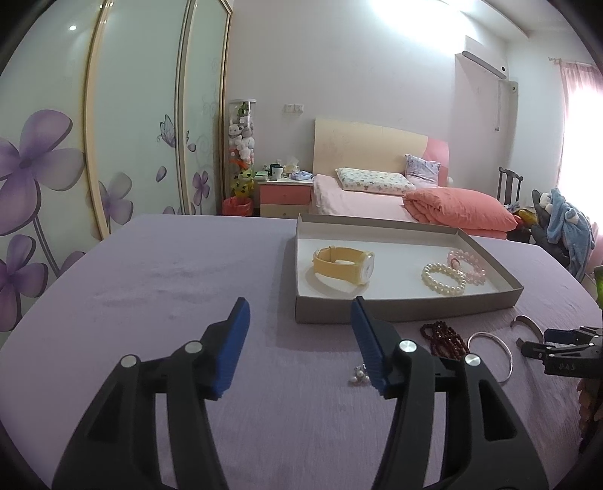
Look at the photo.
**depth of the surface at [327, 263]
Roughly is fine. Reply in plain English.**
Seen from the camera, the surface at [327, 263] lies at a depth of 27cm.

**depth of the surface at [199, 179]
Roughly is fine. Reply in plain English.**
Seen from the camera, the surface at [199, 179] lies at a depth of 160cm.

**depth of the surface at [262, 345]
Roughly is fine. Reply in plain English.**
Seen from the camera, the surface at [262, 345] lies at a depth of 19cm.

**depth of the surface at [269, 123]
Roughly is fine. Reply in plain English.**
Seen from the camera, the surface at [269, 123] lies at a depth of 195cm.

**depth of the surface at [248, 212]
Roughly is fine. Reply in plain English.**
Seen from the camera, the surface at [248, 212] lies at a depth of 190cm.

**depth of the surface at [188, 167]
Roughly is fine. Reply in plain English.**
Seen from the camera, the surface at [188, 167] lies at a depth of 137cm.

